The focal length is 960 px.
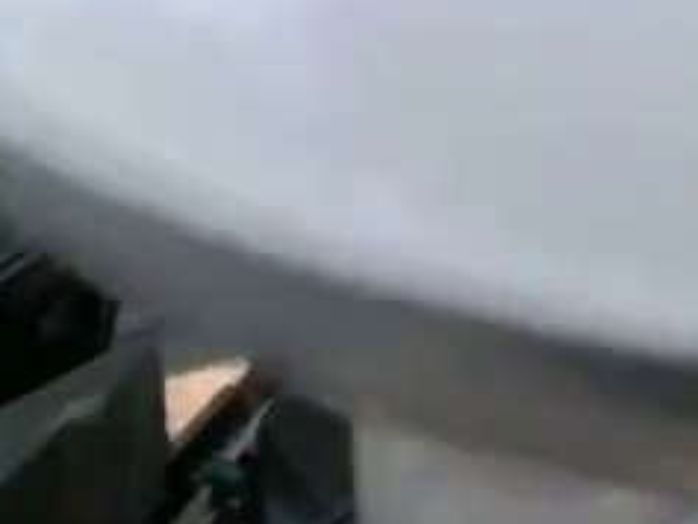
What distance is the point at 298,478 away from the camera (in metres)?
0.174

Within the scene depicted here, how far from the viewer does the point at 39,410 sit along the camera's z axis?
0.282 ft

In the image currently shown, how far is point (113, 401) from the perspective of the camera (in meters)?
0.090

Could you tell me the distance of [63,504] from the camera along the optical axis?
8.1 centimetres
